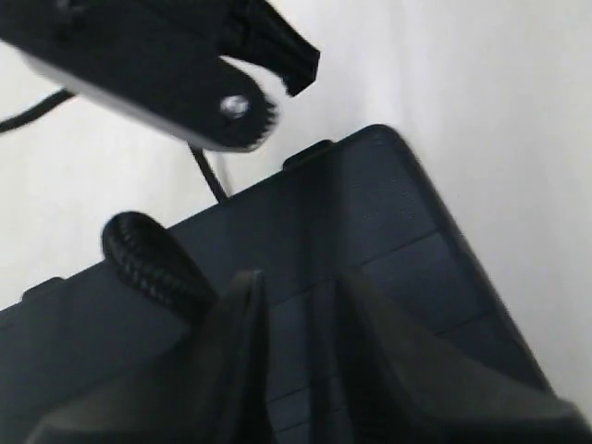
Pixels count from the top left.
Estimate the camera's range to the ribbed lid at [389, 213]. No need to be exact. ~21 centimeters.
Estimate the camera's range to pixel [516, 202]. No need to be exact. ~25 centimeters.
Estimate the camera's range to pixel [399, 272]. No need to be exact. ~21 centimeters.
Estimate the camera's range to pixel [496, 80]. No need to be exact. ~27 centimeters.
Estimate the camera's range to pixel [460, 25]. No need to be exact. ~29 centimeters.
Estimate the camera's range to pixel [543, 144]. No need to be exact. ~25 centimeters.
